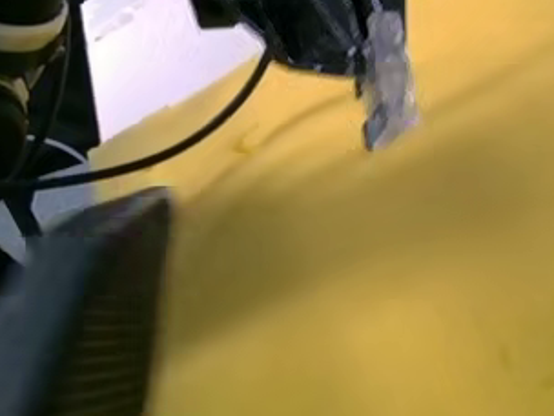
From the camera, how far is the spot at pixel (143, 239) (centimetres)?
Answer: 9.1 centimetres.
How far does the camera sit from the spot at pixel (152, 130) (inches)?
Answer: 17.4 inches.
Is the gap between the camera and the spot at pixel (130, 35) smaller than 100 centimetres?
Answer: Yes.
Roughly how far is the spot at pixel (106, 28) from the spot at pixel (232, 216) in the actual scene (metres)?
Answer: 0.252 metres.
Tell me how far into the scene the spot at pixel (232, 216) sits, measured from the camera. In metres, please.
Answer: 0.379 metres.
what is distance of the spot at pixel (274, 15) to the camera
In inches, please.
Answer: 5.3 inches.
